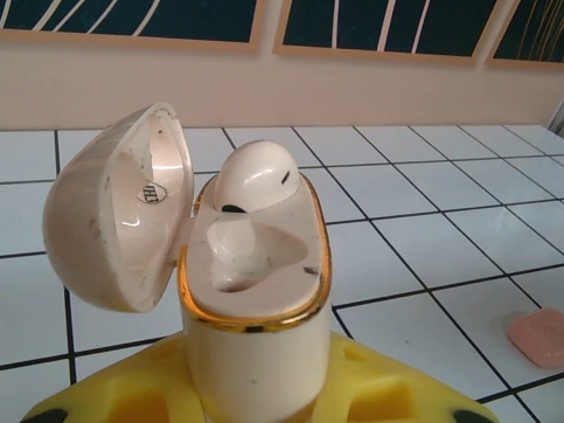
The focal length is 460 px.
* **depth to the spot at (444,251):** 0.48 m
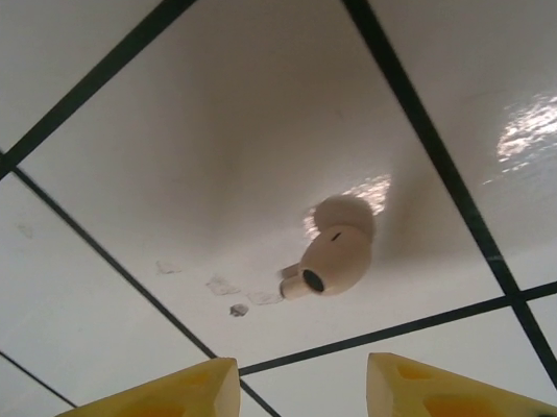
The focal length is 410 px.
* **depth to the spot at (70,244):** 0.13 m
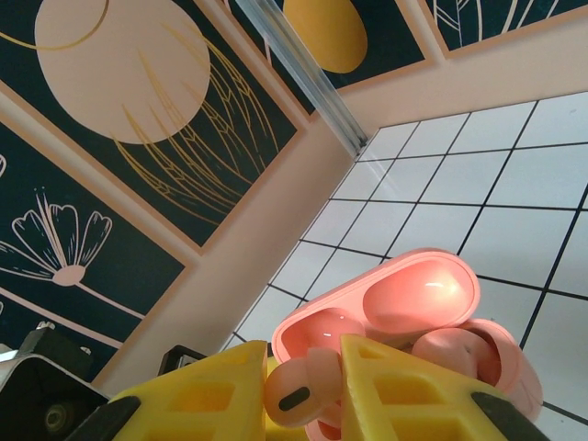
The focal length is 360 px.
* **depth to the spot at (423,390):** 0.07 m
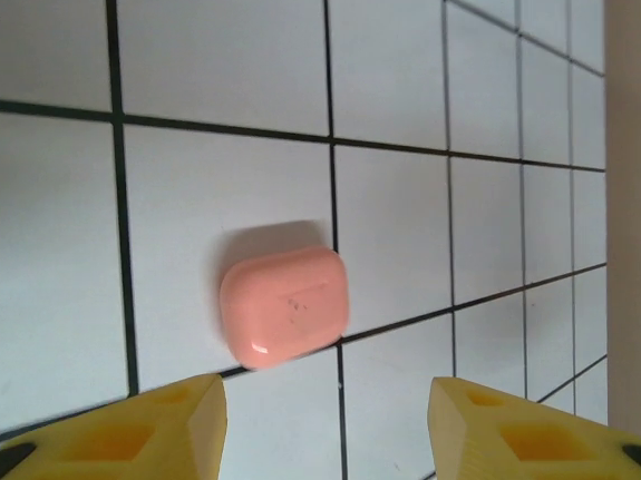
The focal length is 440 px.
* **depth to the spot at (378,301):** 0.24 m
